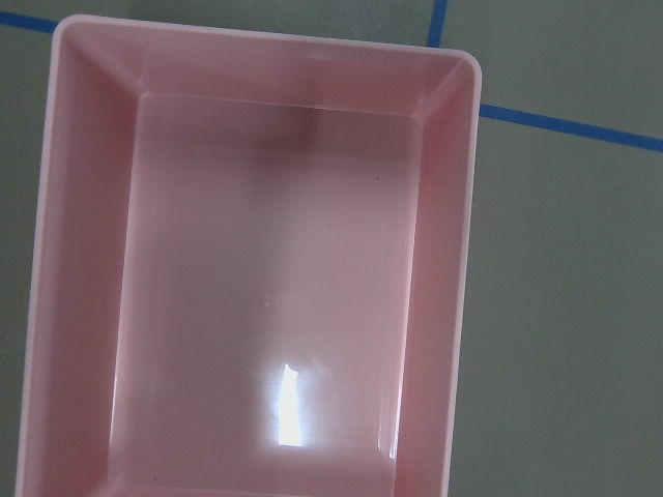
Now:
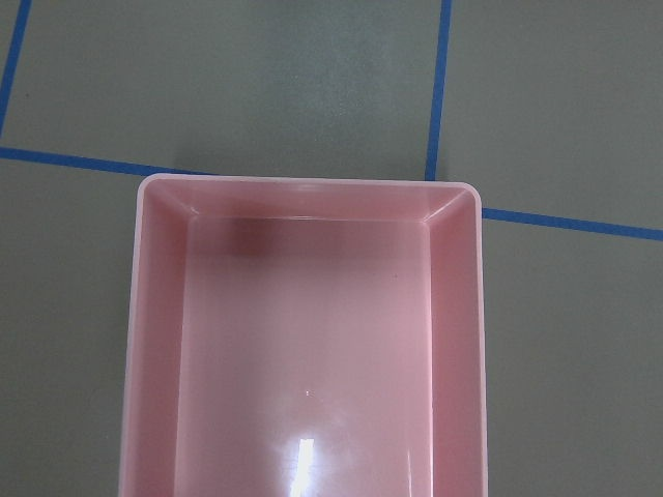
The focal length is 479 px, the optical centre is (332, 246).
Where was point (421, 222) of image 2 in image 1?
[413, 115]
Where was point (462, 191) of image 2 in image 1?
[460, 61]
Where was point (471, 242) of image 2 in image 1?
[467, 130]
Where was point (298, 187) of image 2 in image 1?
[257, 48]
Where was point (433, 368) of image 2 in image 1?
[412, 286]
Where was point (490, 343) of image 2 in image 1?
[481, 263]
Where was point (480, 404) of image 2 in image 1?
[457, 322]
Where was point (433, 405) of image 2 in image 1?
[409, 328]
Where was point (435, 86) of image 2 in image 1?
out of view
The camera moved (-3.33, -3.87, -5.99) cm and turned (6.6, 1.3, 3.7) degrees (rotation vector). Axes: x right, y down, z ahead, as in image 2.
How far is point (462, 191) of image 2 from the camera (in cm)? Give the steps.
Match in image 1: (460, 61)
Lens distortion: small
With the camera's turn undone = (460, 61) rotated by (-6.6, -1.3, -3.7) degrees = (434, 116)
Parallax in y = 116 - 191 = -75 px
Pixels from centre = 116 - 246 = -130 px
Depth = (focal length * move down - pixels from centre * move ahead) / parallax = (479 * (-3.87) - (-130) * (-5.99)) / (-75) = (-1853.73 - 778.7) / (-75) = -2632.43 / (-75) = 35.1 cm
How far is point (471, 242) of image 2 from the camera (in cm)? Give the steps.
Match in image 1: (467, 130)
Lens distortion: small
With the camera's turn undone = (467, 130) rotated by (-6.6, -1.3, -3.7) degrees = (447, 180)
Parallax in y = 180 - 242 = -62 px
Pixels from centre = 180 - 246 = -66 px
Depth = (focal length * move down - pixels from centre * move ahead) / parallax = (479 * (-3.87) - (-66) * (-5.99)) / (-62) = (-1853.73 - 395.34) / (-62) = -2249.07 / (-62) = 36.3 cm
